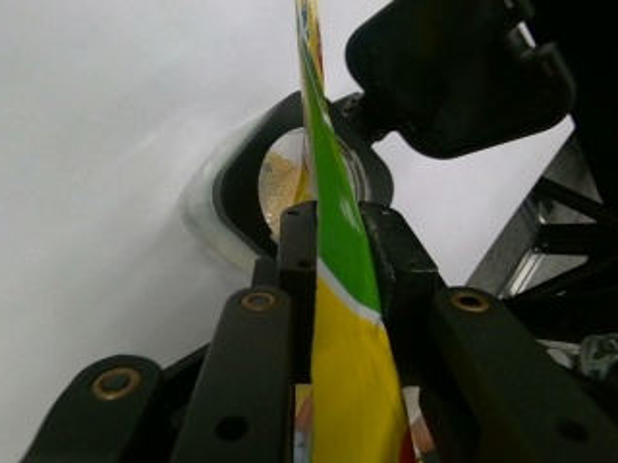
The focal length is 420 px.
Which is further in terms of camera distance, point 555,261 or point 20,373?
point 555,261

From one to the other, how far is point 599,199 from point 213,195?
1.604 metres

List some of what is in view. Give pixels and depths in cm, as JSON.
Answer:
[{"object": "open jar", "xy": [273, 182], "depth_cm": 18.7}]

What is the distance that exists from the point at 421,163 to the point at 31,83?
0.260 m

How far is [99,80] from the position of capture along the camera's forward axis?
0.713ft

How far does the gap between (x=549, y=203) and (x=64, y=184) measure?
1573 mm

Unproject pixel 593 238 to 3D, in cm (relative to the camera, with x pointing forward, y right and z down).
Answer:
(130.6, 87.3, 2.1)

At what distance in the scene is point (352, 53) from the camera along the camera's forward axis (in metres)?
0.180

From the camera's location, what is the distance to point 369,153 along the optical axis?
8.01 inches

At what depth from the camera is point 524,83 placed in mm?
152

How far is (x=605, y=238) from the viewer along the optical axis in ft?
4.192

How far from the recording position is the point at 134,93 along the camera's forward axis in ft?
0.741

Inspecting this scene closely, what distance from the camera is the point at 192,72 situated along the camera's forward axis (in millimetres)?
242

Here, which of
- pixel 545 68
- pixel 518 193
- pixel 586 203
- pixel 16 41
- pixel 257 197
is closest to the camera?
pixel 545 68

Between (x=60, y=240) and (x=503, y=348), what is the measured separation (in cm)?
21.3

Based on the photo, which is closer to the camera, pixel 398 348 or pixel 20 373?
pixel 398 348

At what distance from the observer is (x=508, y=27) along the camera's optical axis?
0.141 metres

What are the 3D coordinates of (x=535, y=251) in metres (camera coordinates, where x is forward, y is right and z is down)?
(1.429, 0.762, 0.068)
